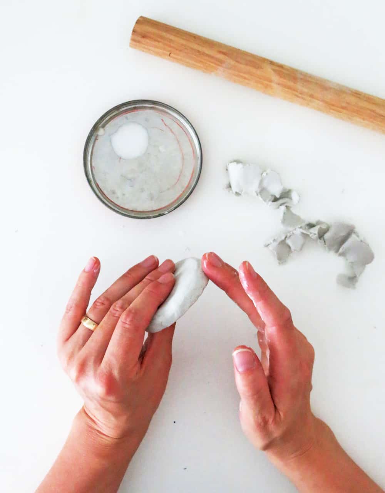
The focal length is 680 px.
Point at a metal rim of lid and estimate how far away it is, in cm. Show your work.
Position in the image: (92, 138)
Edges: (107, 206), (168, 105)
Size in the image = √((168 − 107)² + (206 − 105)²) = 118 px
Real size ≈ 10.0 cm
Depth = focal length × real size / size in the image = 680 × 10.0 / 118 = 57.6 cm
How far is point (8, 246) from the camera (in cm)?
58.5
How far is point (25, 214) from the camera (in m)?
0.586
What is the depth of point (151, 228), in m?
0.586
